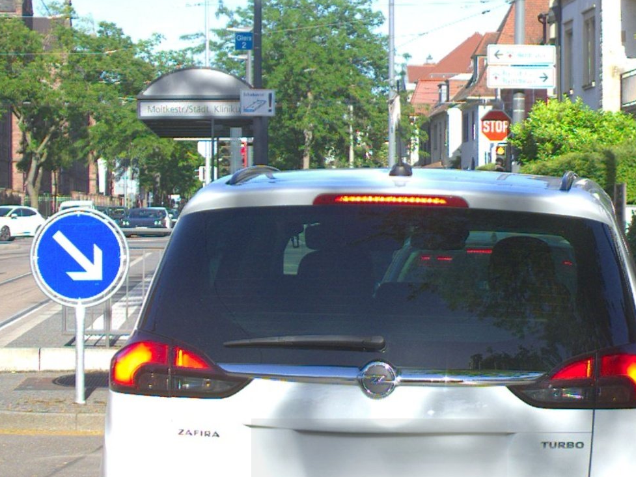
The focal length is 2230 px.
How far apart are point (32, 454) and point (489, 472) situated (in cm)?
750

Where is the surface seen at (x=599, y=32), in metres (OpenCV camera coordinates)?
(8.99, -6.56, 71.17)

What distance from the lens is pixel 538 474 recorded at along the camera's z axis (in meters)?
6.20

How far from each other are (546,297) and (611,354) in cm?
24

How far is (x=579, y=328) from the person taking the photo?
20.5 ft

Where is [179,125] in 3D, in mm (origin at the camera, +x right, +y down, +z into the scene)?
(-2203, -1798, 35605)

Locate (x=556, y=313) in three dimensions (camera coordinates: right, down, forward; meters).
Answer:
(0.67, 0.21, 6.26)

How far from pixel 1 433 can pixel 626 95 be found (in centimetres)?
5359

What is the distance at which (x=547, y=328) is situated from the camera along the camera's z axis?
6243 mm

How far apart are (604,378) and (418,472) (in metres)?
0.59

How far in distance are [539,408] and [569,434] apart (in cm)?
11

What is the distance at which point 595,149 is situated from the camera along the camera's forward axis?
186 ft

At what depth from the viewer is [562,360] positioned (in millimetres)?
6259

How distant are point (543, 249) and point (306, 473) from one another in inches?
36.7

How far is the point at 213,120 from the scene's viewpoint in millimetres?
32926

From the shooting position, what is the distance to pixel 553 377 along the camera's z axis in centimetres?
615

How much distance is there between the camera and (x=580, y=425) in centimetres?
621

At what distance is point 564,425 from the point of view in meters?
6.18
